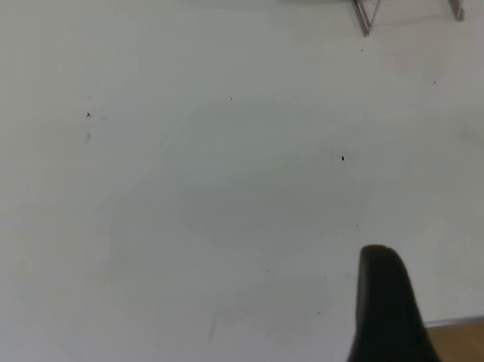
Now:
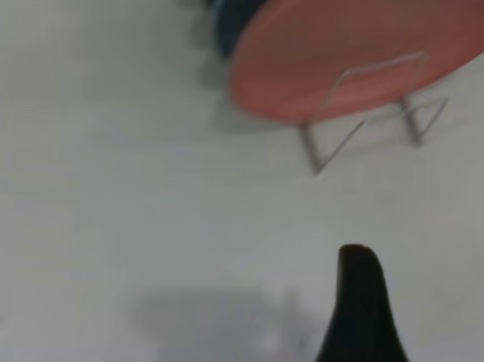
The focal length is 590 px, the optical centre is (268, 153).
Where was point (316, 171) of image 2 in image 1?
[364, 34]
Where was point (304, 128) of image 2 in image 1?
[357, 3]
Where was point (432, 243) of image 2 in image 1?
[466, 95]
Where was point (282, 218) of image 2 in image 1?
[330, 66]
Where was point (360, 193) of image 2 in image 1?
[402, 53]
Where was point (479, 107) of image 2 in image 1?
out of view
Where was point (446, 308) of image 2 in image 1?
[476, 146]
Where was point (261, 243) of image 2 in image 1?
[309, 83]
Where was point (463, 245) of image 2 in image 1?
out of view
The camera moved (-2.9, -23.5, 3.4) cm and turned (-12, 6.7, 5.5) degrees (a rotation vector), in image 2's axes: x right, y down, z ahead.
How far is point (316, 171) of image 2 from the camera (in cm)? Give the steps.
Match in image 1: (364, 34)
Lens distortion: small
With the camera's turn undone = (364, 34) rotated by (12, -6.7, -5.5) degrees = (280, -106)
Parallax in y = -106 - 171 = -277 px
Pixels from centre = -106 - 153 = -259 px
Depth = (focal length * move down - pixels from centre * move ahead) / parallax = (590 * (-23.5) - (-259) * 3.4) / (-277) = (-13865 - (-880.6)) / (-277) = -12984.4 / (-277) = 46.9 cm
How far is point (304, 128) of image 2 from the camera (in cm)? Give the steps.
Match in image 1: (357, 3)
Lens distortion: small
With the camera's turn undone = (357, 3) rotated by (12, -6.7, -5.5) degrees = (270, -141)
Parallax in y = -141 - 128 = -269 px
Pixels from centre = -141 - 153 = -294 px
Depth = (focal length * move down - pixels from centre * move ahead) / parallax = (590 * (-23.5) - (-294) * 3.4) / (-269) = (-13865 - (-999.6)) / (-269) = -12865.4 / (-269) = 47.8 cm
